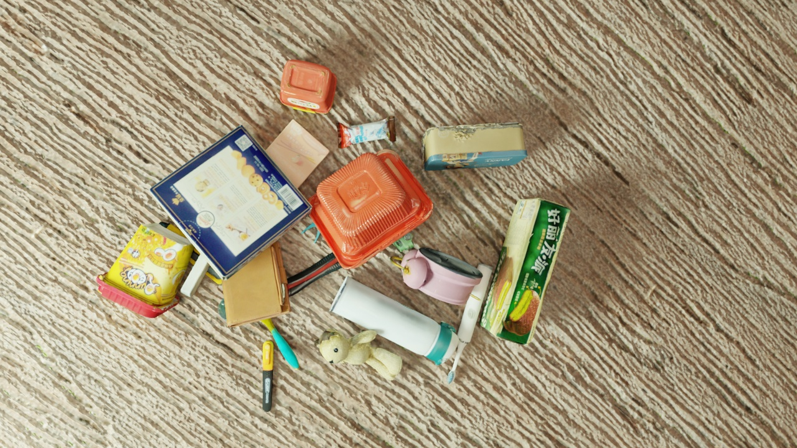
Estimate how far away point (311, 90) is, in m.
0.92
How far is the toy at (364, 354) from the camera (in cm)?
96.8
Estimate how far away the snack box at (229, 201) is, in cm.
91.9
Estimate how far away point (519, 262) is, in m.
0.95
